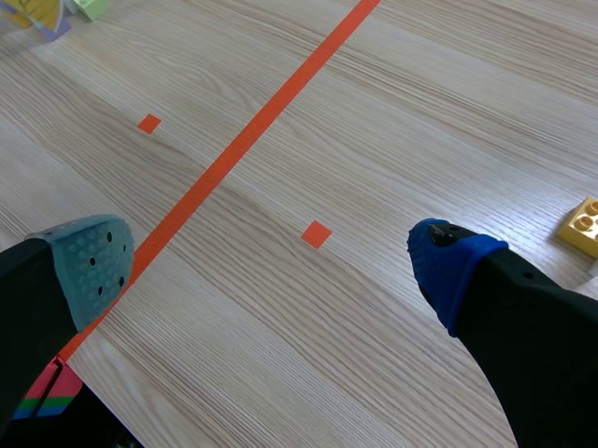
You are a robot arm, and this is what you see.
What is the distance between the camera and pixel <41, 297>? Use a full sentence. The depth of pixel <41, 297> is 8.2 centimetres.
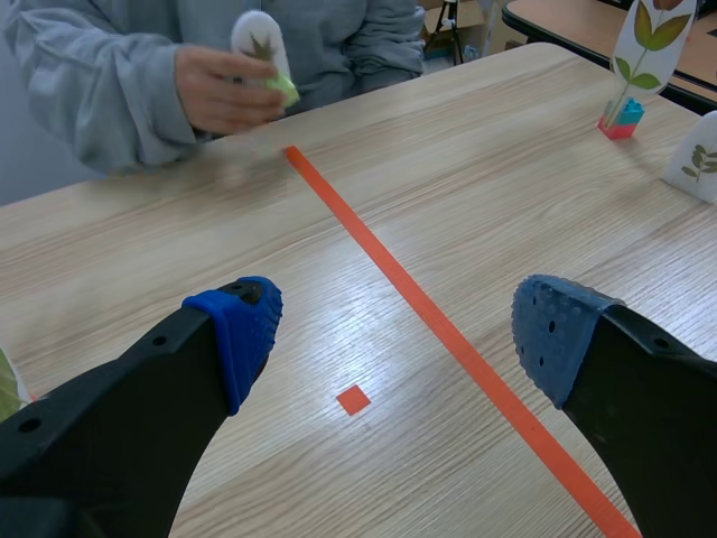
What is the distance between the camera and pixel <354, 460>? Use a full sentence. The depth of pixel <354, 460> is 31.8 centimetres.
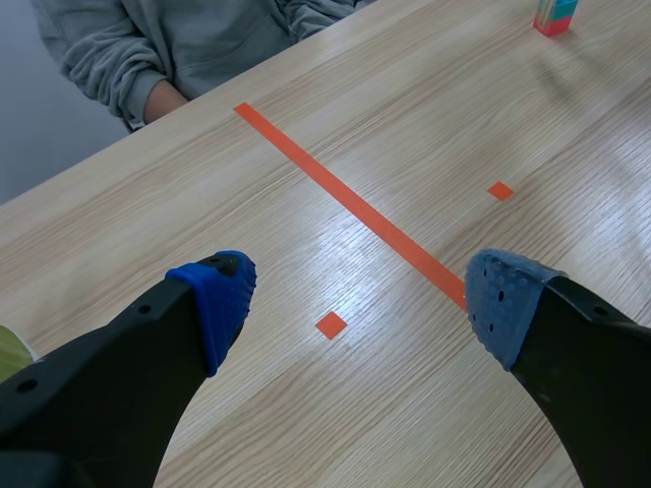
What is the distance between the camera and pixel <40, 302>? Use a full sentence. The depth of pixel <40, 302> is 39.6 centimetres.
